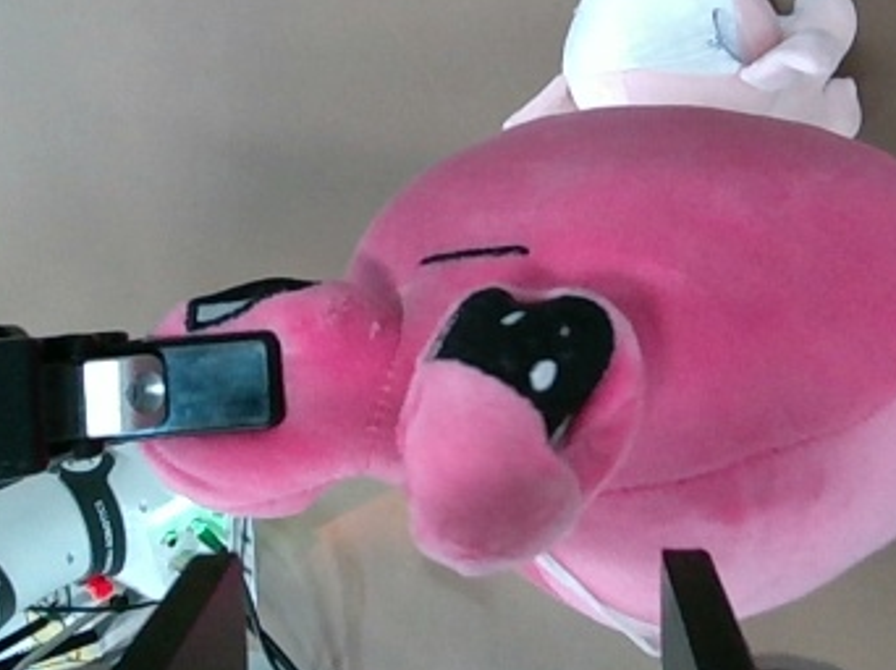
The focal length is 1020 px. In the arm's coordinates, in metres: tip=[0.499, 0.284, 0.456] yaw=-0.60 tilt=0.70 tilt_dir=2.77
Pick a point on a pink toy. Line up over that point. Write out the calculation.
Pink toy: pixel (635, 333)
Where the gripper would land: (558, 513)
Gap right in the image ≈ -0.003 m
Gap up in the image ≈ 0.024 m
Image right, in the arm's axes = (cos(yaw), sin(yaw)) = (cos(-0.60), sin(-0.60)) = (0.825, -0.565)
Image up, in the arm's axes = (-sin(yaw), cos(yaw)) = (0.565, 0.825)
Move = gap right × image right + gap up × image up = -0.003 × (0.825, -0.565) + 0.024 × (0.565, 0.825) = (0.011, 0.021) m
Goal = tip + move = (0.499, 0.284) + (0.011, 0.021) = (0.510, 0.305) m
Length of the move = √(0.011² + 0.021²) = 0.024 m
Lined up before the move (within 0.02 m)? 0.024 ≥ 0.02, so no
